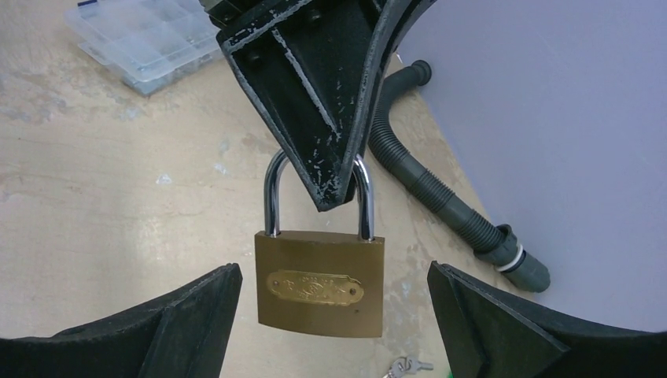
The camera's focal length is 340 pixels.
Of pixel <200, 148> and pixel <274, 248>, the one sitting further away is pixel <200, 148>.
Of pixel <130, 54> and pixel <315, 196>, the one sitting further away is pixel <130, 54>.
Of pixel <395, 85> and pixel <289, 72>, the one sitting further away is pixel <395, 85>.
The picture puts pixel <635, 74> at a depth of 0.435 m.
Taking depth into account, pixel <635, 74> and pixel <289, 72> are 0.506 m apart.
